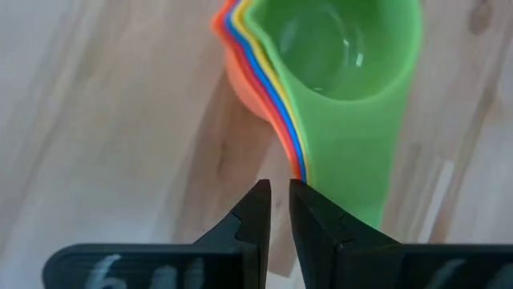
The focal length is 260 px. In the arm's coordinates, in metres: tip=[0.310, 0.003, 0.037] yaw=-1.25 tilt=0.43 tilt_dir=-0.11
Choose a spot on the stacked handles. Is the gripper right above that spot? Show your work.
Stacked handles: at (298, 164)
Where the gripper would land: (260, 181)
Gap right in the picture: about 0.004 m
Gap up in the picture: about 0.012 m
Picture right, in the arm's axes = (cos(yaw), sin(yaw)) = (cos(-1.25), sin(-1.25)) = (0.315, -0.949)
Picture up, in the arm's axes = (-sin(yaw), cos(yaw)) = (0.949, 0.315)
Move = gap right * picture right + gap up * picture up = 0.004 * (0.315, -0.949) + 0.012 * (0.949, 0.315) = (0.013, 0.000) m
Target = tip + move = (0.310, 0.003) + (0.013, 0.000) = (0.323, 0.003) m
Distance to move = sqrt(0.013^2 + 0.000^2) = 0.013 m
Lined up (within 0.02 m)? 0.013 < 0.02, so yes
